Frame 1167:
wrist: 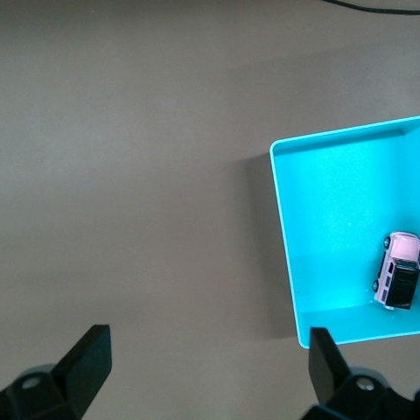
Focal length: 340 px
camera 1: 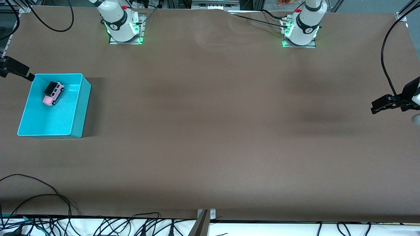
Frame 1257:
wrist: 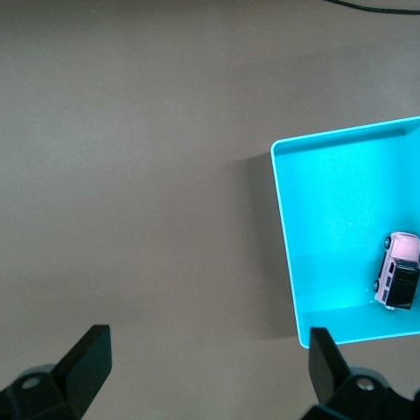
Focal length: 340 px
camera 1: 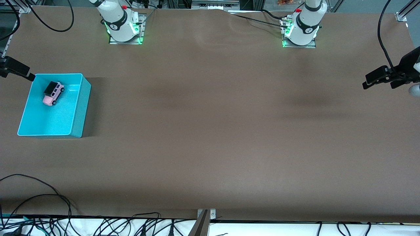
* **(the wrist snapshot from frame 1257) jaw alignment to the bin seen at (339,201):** Right: 179 mm, up: 31 mm.
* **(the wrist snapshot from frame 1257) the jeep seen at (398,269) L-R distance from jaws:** Right: 250 mm.
